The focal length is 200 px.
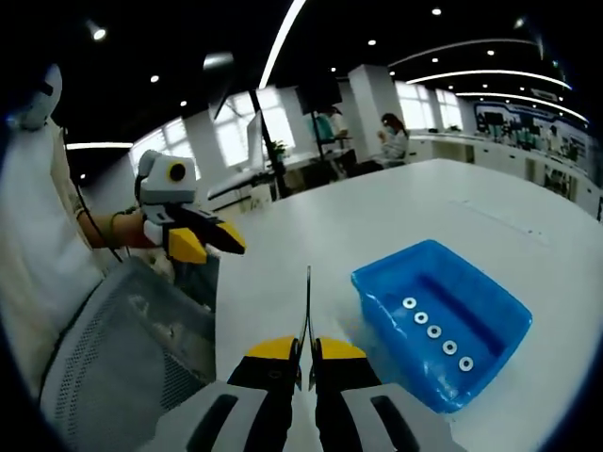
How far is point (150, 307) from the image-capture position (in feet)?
0.605

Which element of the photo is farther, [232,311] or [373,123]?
[373,123]

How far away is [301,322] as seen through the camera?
225 mm

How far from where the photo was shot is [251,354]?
0.076 metres

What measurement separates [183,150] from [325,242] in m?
4.485

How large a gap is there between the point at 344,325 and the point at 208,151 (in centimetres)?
443.6

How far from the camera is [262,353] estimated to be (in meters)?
0.078

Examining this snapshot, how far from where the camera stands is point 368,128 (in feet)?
11.557

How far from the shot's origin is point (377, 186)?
60.6cm

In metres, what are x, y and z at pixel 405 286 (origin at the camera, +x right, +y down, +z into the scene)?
(0.126, 0.055, 0.220)

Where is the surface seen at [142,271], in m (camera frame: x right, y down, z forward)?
(-0.215, 0.040, 0.199)

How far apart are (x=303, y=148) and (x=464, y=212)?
428.3 centimetres

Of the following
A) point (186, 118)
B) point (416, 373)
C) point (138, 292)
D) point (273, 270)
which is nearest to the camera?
point (416, 373)

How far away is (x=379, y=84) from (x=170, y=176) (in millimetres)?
4282

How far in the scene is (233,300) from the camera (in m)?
0.286

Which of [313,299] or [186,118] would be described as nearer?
[313,299]

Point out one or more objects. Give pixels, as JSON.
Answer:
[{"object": "tweezers", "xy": [308, 305]}]

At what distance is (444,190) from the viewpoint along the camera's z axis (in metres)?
0.465
